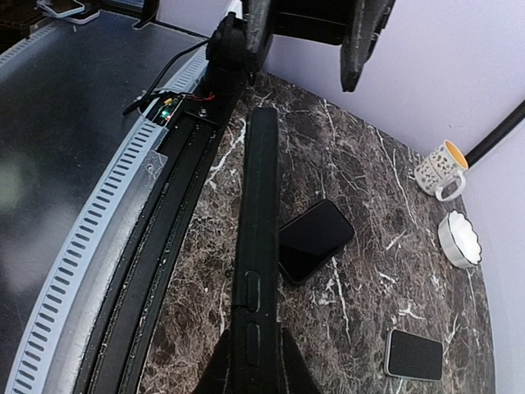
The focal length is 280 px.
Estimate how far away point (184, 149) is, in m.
0.397
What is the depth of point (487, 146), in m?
0.653
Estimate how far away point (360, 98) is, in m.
0.679
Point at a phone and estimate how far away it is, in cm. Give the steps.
Location: (310, 238)
Opposite edges: (291, 221), (327, 260)
Span in the image = √((327 - 291)² + (260 - 221)²) = 53 px
Physical span ≈ 7.4 cm
Distance = focal length · physical span / span in the image = 280 · 7.4 / 53 = 39.1 cm
